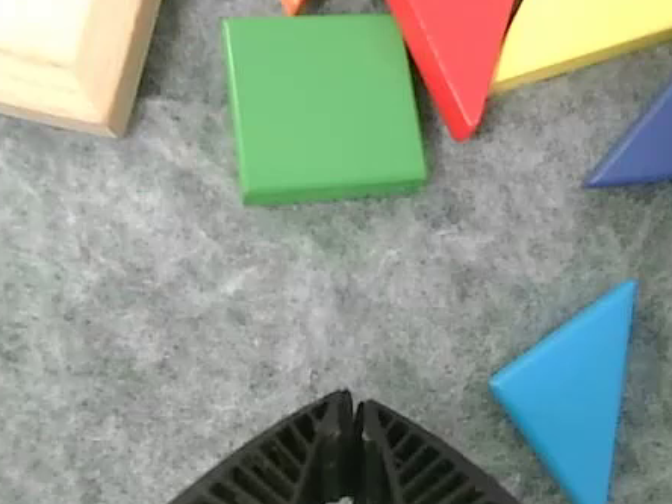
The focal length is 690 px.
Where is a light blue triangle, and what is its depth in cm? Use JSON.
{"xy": [572, 394], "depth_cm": 12.8}
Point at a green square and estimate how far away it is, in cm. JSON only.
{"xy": [326, 106], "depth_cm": 13.1}
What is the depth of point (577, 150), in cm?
14.1
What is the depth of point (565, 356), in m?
0.13
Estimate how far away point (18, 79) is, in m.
0.13
